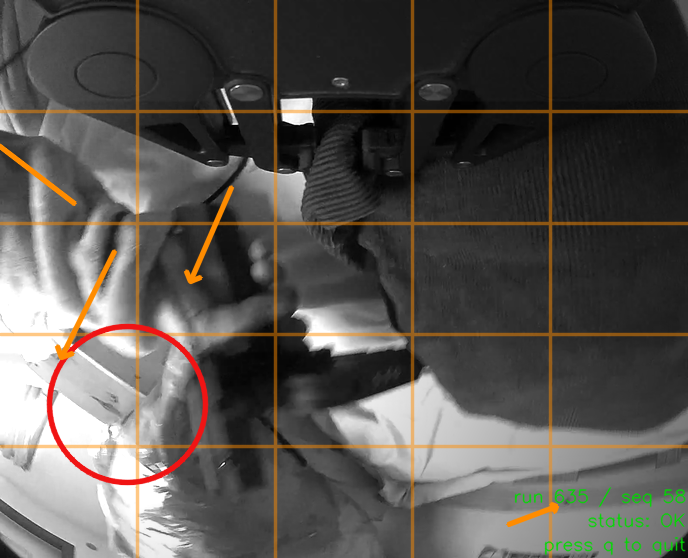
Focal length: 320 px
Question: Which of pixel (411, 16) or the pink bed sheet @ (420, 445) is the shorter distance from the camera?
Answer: Pixel (411, 16)

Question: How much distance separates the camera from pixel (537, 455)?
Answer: 0.35 m

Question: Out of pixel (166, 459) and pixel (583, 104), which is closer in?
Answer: Pixel (583, 104)

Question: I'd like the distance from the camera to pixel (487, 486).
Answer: 0.42 m

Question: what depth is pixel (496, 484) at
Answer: 0.41 m

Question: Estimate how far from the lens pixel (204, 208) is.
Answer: 0.18 m

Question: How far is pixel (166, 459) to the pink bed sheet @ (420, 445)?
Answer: 0.31 m

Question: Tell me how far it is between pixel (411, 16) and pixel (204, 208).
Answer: 0.16 m

